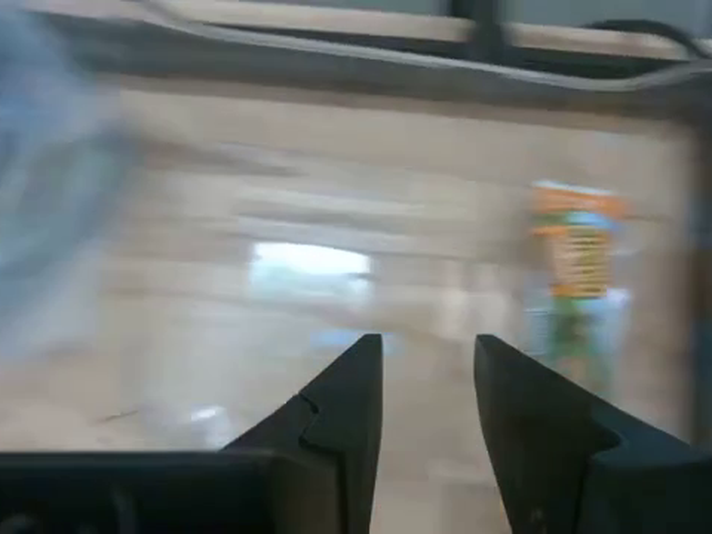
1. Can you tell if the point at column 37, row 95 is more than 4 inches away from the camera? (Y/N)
Y.
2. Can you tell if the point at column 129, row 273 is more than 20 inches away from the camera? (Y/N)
N.
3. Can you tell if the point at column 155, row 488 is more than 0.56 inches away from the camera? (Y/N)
Y.
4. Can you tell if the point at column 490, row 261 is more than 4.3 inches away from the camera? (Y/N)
Y.
